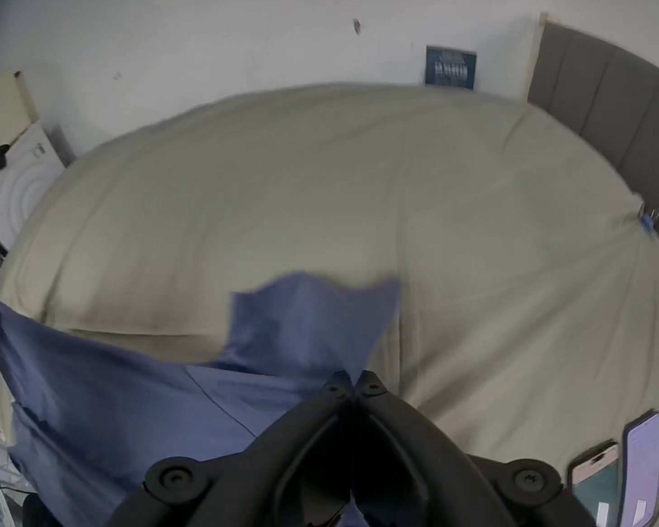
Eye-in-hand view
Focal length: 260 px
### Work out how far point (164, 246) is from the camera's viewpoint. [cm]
31.3

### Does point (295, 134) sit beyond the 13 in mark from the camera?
yes

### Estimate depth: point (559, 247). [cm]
22.6

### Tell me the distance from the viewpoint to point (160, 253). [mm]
308

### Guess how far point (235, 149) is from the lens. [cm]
44.1

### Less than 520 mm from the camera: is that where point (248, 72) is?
no

